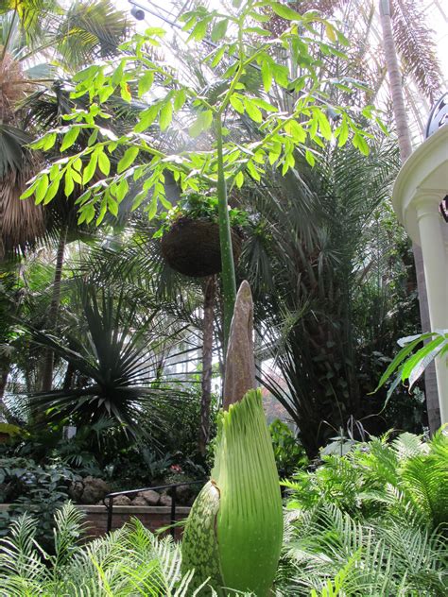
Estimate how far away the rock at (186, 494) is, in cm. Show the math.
Edge pixels: (186, 485), (186, 506)
Real size ≈ 20.9 cm
Size in the image = 506 - 485 = 21 px
Focal length ≈ 560 px
Distance from the camera = focal length × real size / size in the image = 560 × 20.9 / 21 = 557.3 cm
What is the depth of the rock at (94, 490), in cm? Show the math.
Edge pixels: (82, 490), (109, 490)
Real size ≈ 26.5 cm
Size in the image = 109 - 82 = 27 px
Distance from the camera = focal length × real size / size in the image = 560 × 26.5 / 27 = 549.6 cm
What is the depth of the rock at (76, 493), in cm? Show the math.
Edge pixels: (79, 480), (77, 503)
Real size ≈ 22.0 cm
Size in the image = √((79 - 77)² + (503 - 480)²) = 23 px
Distance from the camera = focal length × real size / size in the image = 560 × 22.0 / 23 = 535.7 cm
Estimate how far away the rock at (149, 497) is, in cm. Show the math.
Edge pixels: (139, 495), (160, 495)
Real size ≈ 21.1 cm
Size in the image = 160 - 139 = 21 px
Distance from the camera = focal length × real size / size in the image = 560 × 21.1 / 21 = 562.7 cm
